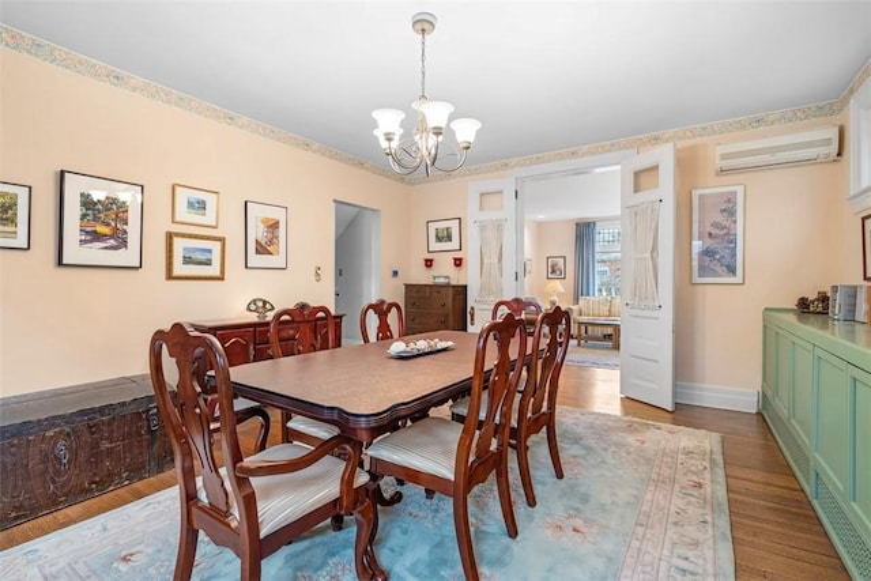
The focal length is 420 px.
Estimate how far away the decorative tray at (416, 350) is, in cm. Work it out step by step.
Endpoints: (387, 351), (454, 346)
True size: about 36.6 cm
Size in the image = sqrt((454 - 387)^2 + (351 - 346)^2) = 67 px
Depth = focal length * true size / size in the image = 420 * 36.6 / 67 = 229.4 cm
